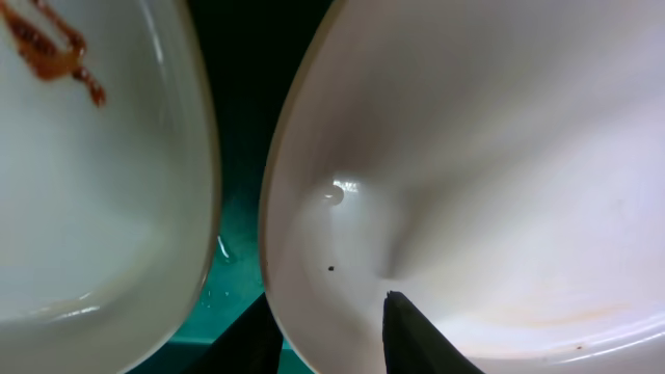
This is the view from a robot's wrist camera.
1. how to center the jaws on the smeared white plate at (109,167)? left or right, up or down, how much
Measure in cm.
4.7 cm left / 4.4 cm up
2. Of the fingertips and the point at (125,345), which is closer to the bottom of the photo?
the point at (125,345)
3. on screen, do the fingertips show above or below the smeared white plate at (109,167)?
below
